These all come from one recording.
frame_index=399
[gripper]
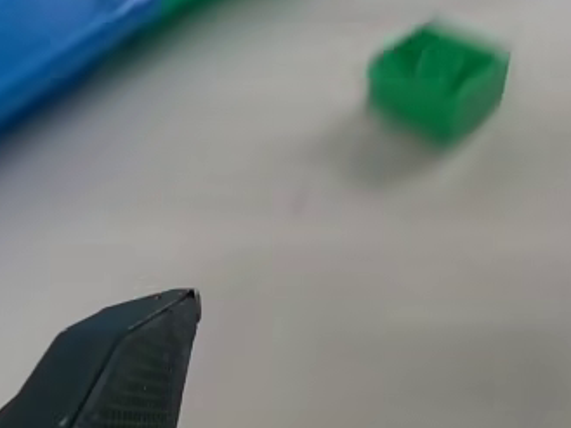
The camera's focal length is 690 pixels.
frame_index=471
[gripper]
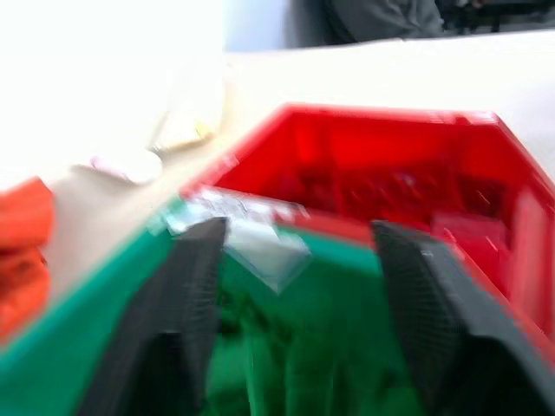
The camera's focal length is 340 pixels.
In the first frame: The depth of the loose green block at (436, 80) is 0.207 meters.
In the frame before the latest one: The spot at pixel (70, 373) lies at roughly 0.071 meters from the camera.
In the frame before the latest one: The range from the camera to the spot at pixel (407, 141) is 0.210 meters.
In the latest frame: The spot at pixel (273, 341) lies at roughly 0.181 meters from the camera.
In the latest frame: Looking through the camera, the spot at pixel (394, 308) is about 0.084 meters away.
